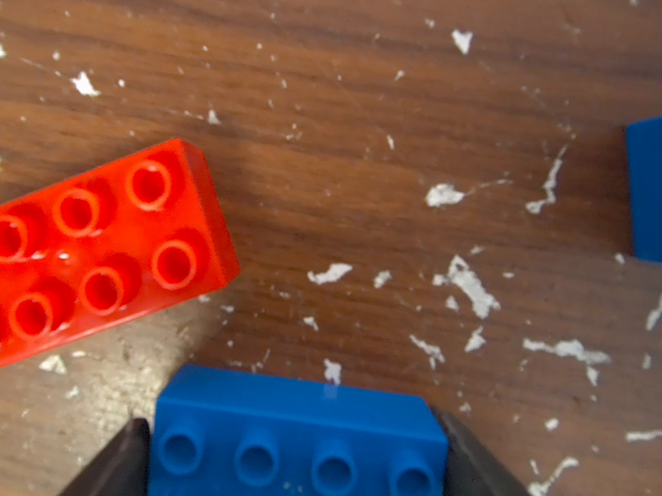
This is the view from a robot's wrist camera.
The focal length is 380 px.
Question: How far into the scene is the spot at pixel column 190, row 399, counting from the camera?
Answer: ~8cm

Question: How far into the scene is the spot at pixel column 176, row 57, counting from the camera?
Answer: ~9cm

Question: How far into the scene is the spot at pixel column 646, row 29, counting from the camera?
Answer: ~10cm

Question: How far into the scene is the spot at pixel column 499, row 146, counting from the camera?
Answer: ~10cm

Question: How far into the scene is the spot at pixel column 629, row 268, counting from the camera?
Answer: ~10cm

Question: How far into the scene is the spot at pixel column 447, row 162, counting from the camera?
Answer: ~10cm

